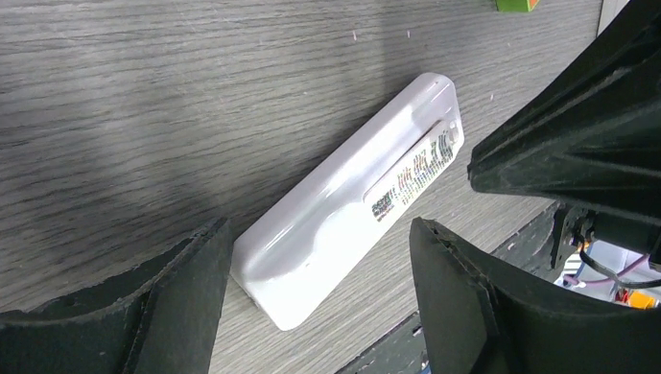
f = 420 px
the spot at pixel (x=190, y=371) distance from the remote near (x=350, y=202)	8cm
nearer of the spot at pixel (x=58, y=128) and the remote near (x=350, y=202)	The spot at pixel (x=58, y=128)
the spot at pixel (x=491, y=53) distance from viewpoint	24cm
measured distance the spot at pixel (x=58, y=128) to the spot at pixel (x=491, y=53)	22cm
